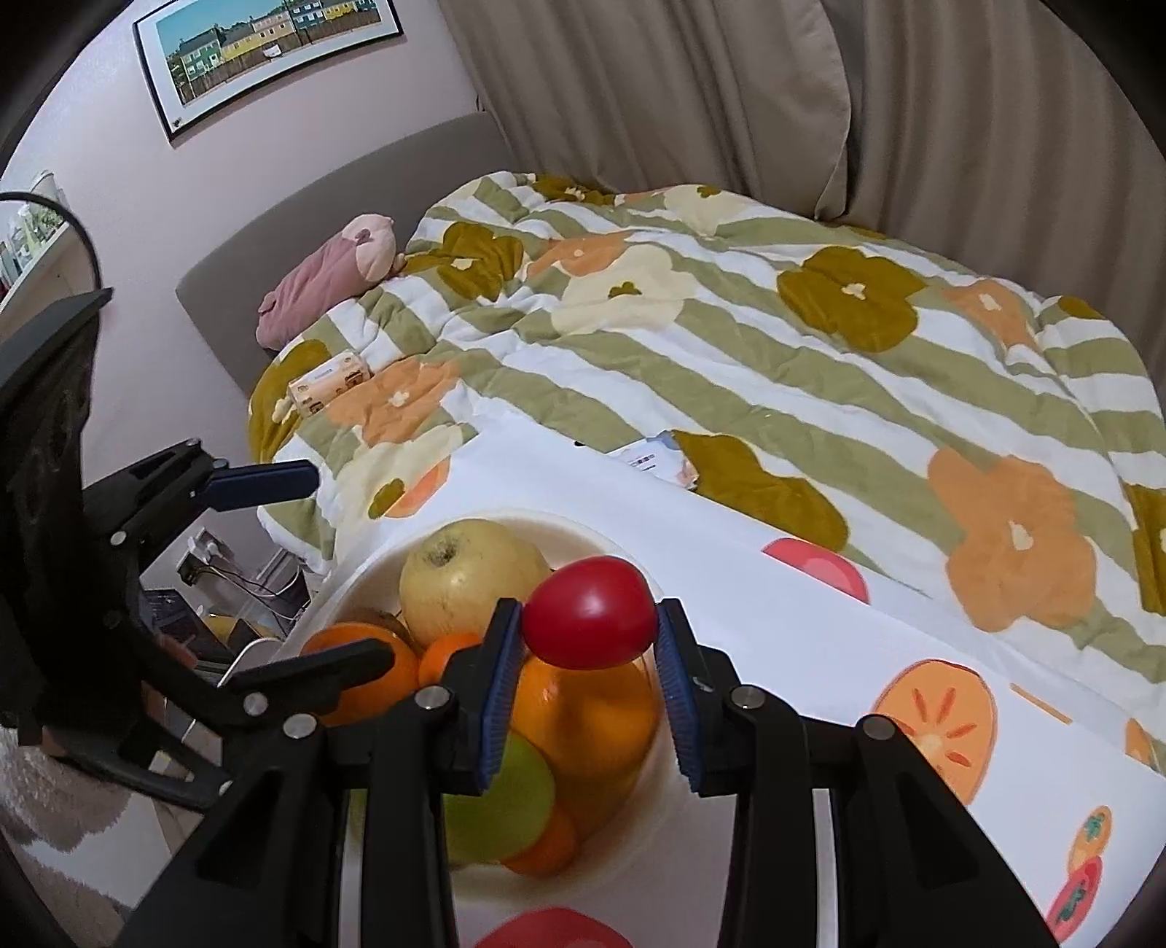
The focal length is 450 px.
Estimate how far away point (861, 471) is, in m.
0.421
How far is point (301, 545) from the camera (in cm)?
63.9
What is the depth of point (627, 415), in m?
0.571
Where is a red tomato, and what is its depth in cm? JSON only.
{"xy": [589, 615], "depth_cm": 10.7}
